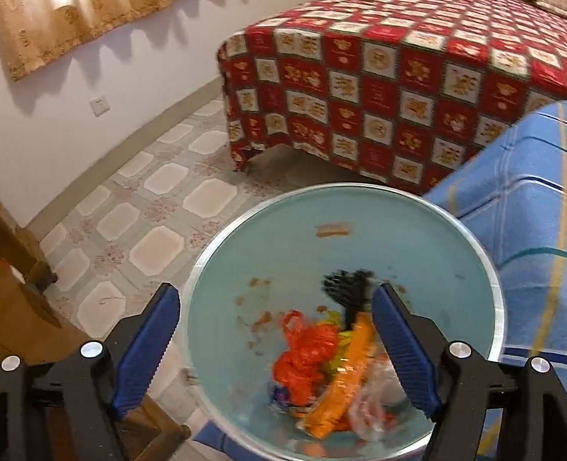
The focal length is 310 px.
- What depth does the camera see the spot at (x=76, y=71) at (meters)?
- about 1.041 meters
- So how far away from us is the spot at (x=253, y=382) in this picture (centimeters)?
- about 28.8 centimeters
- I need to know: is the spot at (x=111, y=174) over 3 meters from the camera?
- nope
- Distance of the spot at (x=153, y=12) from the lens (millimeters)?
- about 1208 millimeters
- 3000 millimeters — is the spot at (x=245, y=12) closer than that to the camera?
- yep
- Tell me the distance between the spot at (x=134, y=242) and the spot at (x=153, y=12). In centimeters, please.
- about 118.2 centimeters
